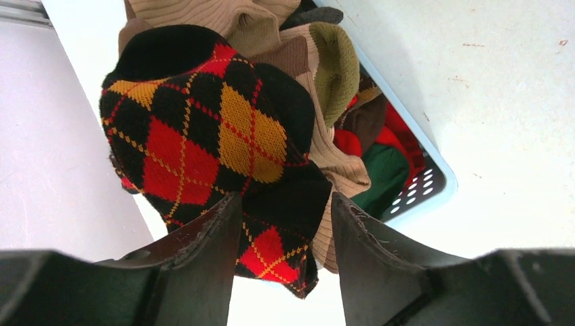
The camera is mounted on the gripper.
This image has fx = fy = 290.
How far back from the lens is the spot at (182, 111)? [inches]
About 5.3 in.
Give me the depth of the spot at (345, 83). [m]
The camera is 0.154 m from the spot at (345, 83).
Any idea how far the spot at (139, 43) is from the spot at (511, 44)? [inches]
approx 10.7 in
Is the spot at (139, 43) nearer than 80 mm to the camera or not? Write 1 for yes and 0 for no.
0
